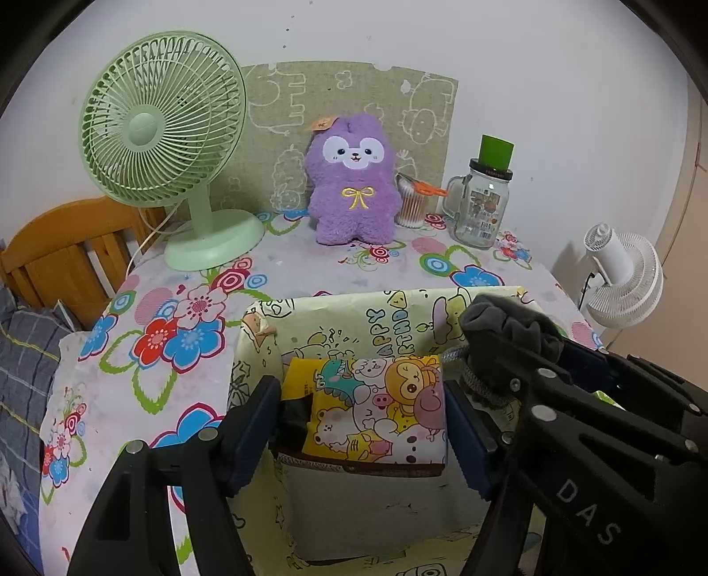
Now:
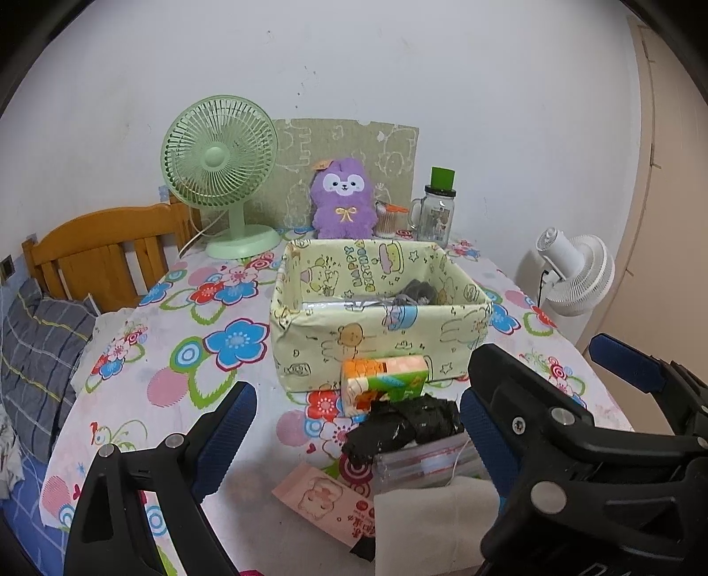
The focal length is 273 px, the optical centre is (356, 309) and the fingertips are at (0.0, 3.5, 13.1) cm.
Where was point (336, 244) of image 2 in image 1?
[351, 307]
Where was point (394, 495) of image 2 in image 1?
out of view
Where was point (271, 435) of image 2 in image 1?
out of view
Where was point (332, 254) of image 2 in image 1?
[341, 324]
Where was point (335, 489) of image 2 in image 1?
out of view
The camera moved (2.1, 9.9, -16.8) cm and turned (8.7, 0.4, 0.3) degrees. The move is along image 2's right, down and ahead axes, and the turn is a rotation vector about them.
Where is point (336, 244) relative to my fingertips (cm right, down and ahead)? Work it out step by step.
Same point in image 1: (351, 307)
Lens distortion: small
Without the rotation = (351, 307) rotated by (-8.7, -0.4, -0.3) degrees = (349, 349)
Shift in y = 349 - 244 = 105 px
Pixels from centre = 349 - 309 = 40 px
Depth = (focal length * move down - pixels from centre * move ahead) / shift = (273 * 9.9 - 40 * (-16.8)) / 105 = (2702.7 - (-672)) / 105 = 3374.7 / 105 = 32.1 cm
Right of the camera: about -2.4 cm
Down from the camera: about -7.8 cm
Offset = (right, down, depth) - fingertips = (-2.4, -7.8, 32.1) - (0.0, 3.5, 13.1) = (-2.4, -11.3, 19.0) cm
Is that point where the fingertips would close? no
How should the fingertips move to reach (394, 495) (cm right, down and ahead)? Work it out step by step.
Same point in image 1: out of view, so can't triangulate
Depth: about 15.2 cm
Right of the camera: about 2.6 cm
Down from the camera: about 12.6 cm
Offset = (right, down, depth) - fingertips = (2.6, 12.6, 15.2) - (0.0, 3.5, 13.1) = (2.6, 9.1, 2.1) cm
Is that point where the fingertips would close? no
